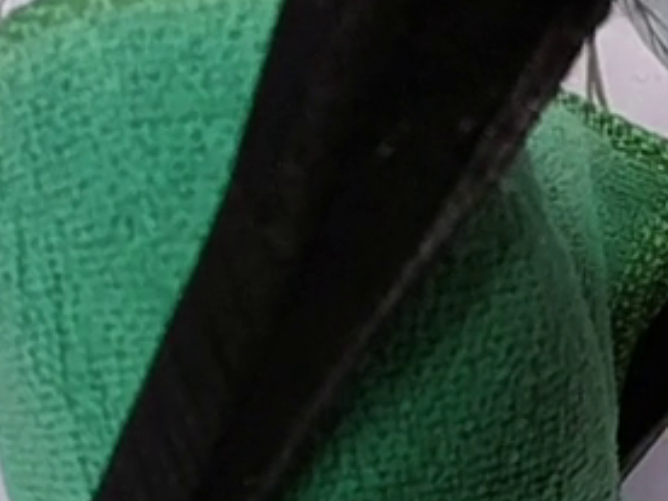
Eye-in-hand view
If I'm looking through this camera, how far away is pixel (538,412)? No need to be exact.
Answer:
78 millimeters
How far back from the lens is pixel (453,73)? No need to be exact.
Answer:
41 millimeters
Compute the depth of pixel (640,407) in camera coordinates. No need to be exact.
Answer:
117 millimeters
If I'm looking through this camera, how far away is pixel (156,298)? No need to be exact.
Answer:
66 millimeters
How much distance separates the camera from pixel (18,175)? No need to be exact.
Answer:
67 millimeters
